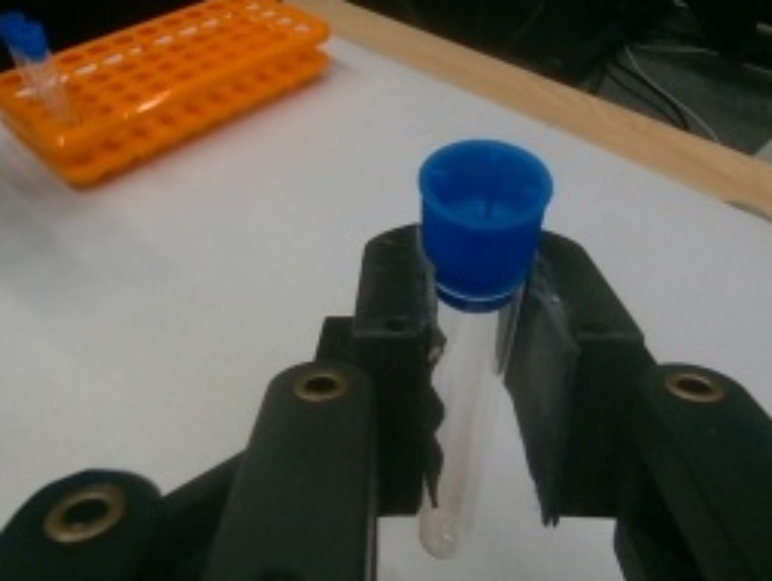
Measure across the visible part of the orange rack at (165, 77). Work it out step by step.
Physical size ≈ 24.7 cm
Edge pixels: (19, 138), (327, 25)
Size in the image = √((327 - 19)² + (138 - 25)²) = 328 px
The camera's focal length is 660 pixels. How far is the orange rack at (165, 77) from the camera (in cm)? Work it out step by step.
Distance from the camera = focal length · physical size / size in the image = 660 · 24.7 / 328 = 49.7 cm
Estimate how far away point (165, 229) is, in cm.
42.8
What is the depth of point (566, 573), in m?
0.265
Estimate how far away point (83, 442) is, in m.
0.313
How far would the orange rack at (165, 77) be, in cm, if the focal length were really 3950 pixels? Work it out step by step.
Distance from the camera = focal length · physical size / size in the image = 3950 · 24.7 / 328 = 297.5 cm
